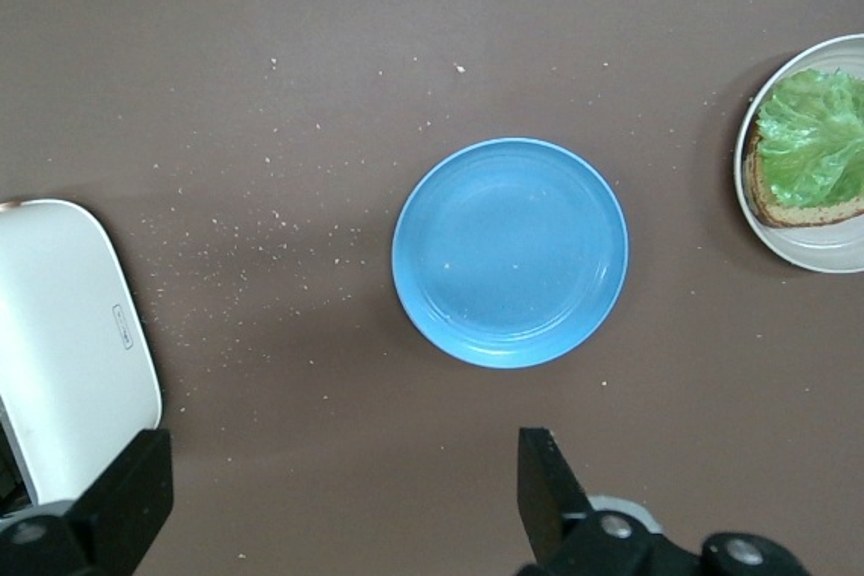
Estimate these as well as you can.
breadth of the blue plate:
8 inches
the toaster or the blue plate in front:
The toaster
